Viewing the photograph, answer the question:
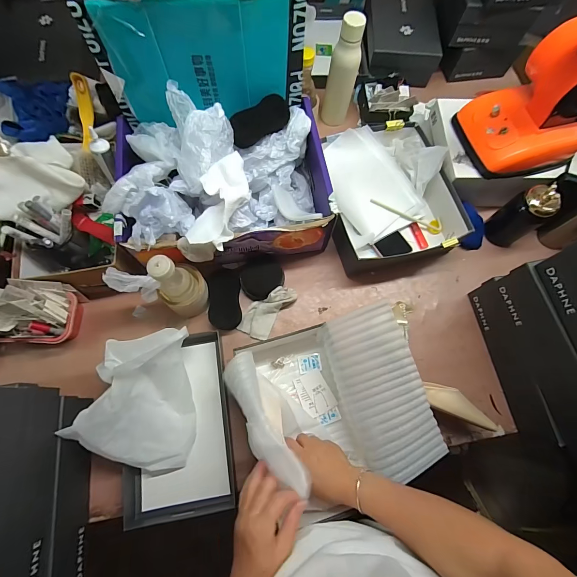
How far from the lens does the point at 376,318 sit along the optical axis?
0.514 metres

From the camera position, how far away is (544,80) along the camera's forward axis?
0.563 metres

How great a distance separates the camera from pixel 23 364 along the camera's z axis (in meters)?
0.633

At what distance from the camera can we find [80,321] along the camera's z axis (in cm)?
63.6

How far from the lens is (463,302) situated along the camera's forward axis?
0.683m

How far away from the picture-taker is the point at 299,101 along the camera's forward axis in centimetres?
65.8

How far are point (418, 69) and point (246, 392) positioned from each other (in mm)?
934

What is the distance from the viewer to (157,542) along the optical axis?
3.892 feet

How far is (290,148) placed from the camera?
639mm

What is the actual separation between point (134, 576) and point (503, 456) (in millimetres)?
1331

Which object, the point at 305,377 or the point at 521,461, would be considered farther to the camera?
the point at 521,461

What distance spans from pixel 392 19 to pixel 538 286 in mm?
808

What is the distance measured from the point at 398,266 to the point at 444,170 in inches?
8.95

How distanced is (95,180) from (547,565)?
2.929 feet

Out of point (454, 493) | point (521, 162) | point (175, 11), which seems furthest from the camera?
point (454, 493)

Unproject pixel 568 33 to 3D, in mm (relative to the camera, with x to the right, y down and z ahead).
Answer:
(476, -434, 531)

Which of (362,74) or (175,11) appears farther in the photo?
(362,74)

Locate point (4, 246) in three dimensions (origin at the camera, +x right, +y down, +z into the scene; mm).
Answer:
(-525, -77, 577)

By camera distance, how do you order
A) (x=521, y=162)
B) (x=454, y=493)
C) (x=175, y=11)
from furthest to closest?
(x=454, y=493), (x=521, y=162), (x=175, y=11)

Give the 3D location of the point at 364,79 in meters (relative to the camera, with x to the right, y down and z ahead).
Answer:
(0.201, -0.554, 0.829)

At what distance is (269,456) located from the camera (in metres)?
0.396

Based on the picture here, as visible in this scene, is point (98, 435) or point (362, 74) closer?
point (98, 435)

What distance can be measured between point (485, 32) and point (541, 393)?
2.754 ft
